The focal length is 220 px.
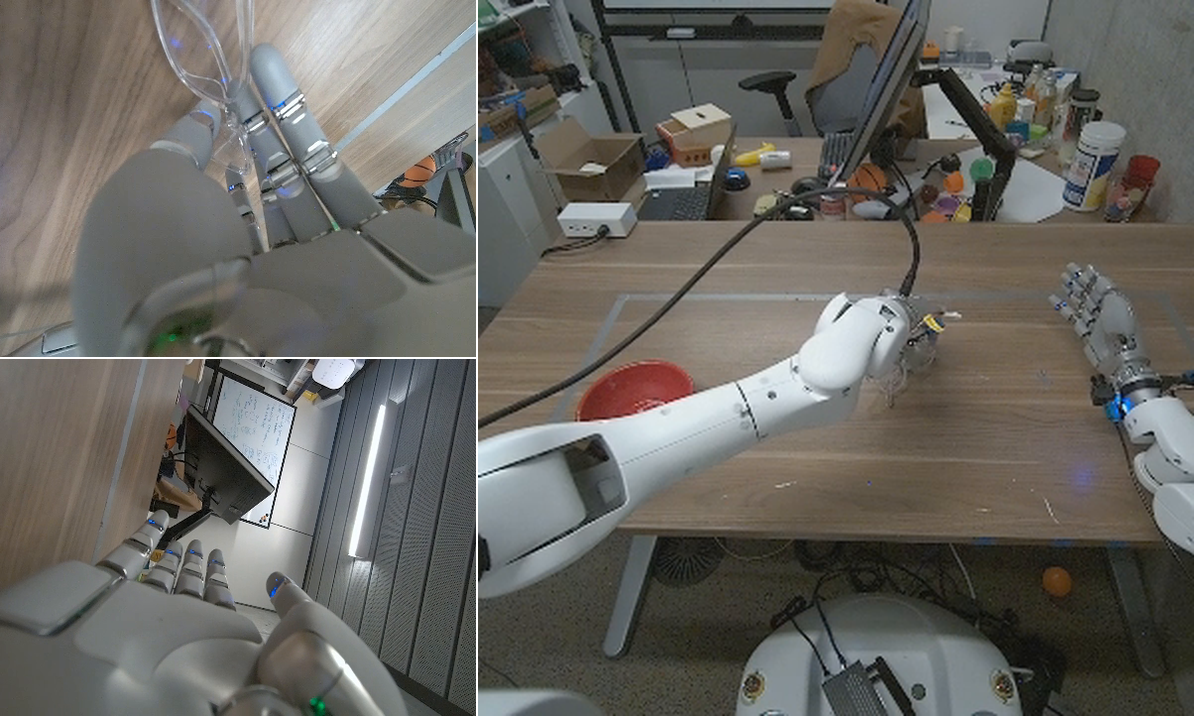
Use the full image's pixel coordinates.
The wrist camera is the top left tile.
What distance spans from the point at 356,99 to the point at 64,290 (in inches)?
16.68

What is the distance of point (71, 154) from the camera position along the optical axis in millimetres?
151

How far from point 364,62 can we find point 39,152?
0.825 feet

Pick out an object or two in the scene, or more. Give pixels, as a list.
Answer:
- clear glasses (210, 60)

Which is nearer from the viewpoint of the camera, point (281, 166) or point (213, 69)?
point (281, 166)

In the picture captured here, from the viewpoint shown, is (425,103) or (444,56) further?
(425,103)

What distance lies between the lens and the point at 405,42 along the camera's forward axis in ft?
0.632

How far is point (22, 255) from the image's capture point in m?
0.207

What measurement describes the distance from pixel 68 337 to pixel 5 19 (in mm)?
273

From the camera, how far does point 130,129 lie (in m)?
0.154

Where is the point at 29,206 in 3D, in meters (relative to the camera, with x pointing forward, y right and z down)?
(0.169, -0.165, 0.021)

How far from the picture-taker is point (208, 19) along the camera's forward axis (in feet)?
0.407

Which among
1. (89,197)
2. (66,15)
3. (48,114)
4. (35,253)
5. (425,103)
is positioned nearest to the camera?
(66,15)

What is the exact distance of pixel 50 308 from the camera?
31.9cm

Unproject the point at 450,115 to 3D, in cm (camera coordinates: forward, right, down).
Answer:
(33.3, 30.8, -8.3)

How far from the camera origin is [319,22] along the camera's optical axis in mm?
150

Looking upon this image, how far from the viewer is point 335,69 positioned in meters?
0.186

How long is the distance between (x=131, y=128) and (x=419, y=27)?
0.236 meters
